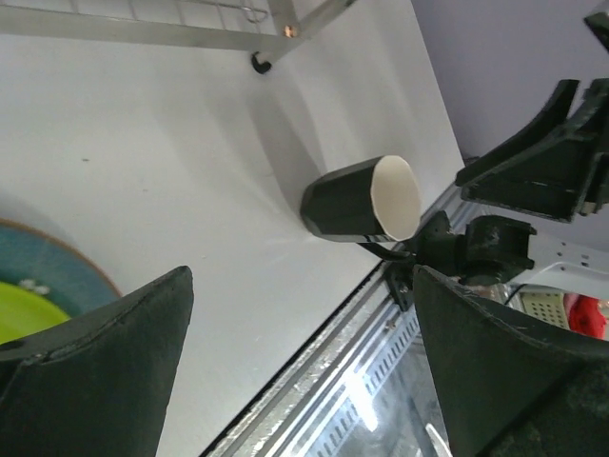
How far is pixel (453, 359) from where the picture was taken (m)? 0.109
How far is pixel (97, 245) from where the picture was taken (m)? 0.277
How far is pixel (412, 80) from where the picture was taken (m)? 0.619
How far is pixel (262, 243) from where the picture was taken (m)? 0.381
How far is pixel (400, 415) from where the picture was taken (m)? 0.511
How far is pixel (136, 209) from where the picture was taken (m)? 0.299
